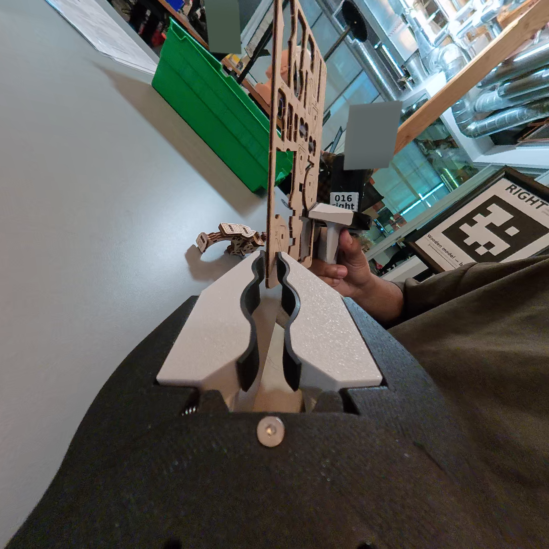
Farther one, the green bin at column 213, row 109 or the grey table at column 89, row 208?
green bin
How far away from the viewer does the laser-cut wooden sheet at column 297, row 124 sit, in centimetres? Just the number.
15.9
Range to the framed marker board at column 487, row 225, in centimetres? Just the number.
61.6
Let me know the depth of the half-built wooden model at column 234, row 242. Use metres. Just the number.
0.258
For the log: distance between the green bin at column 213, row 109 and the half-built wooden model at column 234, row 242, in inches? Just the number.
12.4
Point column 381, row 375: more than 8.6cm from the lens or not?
No
